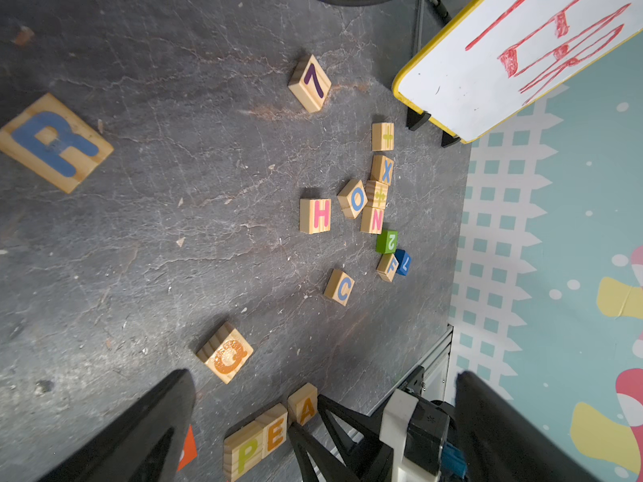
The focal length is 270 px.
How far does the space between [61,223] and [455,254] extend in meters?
0.709

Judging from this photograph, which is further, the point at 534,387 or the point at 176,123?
the point at 534,387

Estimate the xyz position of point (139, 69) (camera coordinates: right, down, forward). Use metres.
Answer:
(-0.101, -0.089, 0.147)

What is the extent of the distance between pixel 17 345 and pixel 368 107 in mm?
331

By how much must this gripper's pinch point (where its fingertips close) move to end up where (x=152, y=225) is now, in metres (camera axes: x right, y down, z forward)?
(-0.103, -0.057, 0.068)

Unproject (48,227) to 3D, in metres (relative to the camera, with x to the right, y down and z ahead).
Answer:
(-0.134, -0.006, 0.131)

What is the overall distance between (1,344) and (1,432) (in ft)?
0.137

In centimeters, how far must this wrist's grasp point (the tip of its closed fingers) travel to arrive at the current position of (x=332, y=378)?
26.5

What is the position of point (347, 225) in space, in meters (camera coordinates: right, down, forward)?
(0.030, -0.018, 0.313)

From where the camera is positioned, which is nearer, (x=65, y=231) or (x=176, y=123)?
(x=65, y=231)

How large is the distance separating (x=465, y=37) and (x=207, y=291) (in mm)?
323

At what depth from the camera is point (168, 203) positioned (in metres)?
0.169

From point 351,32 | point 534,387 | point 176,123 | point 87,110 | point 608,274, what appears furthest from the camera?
point 534,387

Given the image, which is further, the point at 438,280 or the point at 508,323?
the point at 508,323

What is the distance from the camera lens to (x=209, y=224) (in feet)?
0.626

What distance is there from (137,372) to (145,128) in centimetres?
14.1

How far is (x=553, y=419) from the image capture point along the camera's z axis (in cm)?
60.0

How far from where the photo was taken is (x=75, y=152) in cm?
12.4

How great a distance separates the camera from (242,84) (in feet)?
0.632

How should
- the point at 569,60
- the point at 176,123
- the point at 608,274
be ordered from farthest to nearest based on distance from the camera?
the point at 608,274 → the point at 569,60 → the point at 176,123

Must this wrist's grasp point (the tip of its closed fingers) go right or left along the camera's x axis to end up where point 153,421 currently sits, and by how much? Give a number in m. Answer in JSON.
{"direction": "left", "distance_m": 0.047}

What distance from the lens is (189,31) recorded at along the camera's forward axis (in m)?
0.162

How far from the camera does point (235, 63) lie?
186 mm

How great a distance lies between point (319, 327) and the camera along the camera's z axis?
303mm

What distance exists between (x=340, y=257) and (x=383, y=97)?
0.193m

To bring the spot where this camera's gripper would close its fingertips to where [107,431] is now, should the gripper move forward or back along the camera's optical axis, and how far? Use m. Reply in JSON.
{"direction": "back", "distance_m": 0.030}

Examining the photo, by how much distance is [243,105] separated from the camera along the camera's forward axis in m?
0.196
